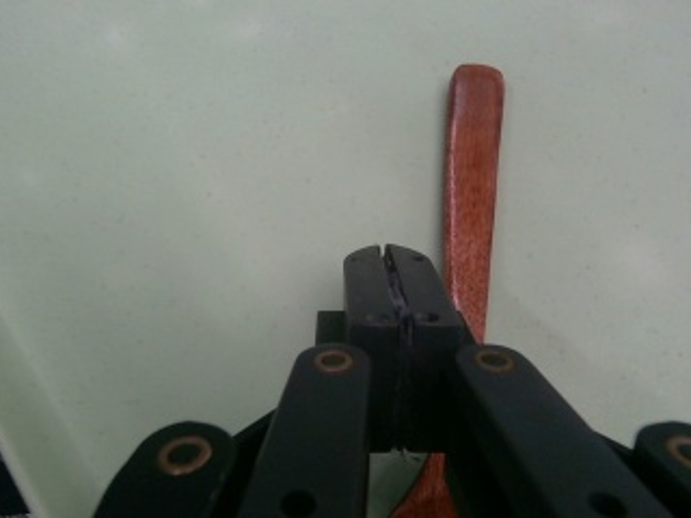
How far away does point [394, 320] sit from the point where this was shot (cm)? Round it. 8 cm
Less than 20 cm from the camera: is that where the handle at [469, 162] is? yes
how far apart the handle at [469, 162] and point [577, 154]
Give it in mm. 33 mm
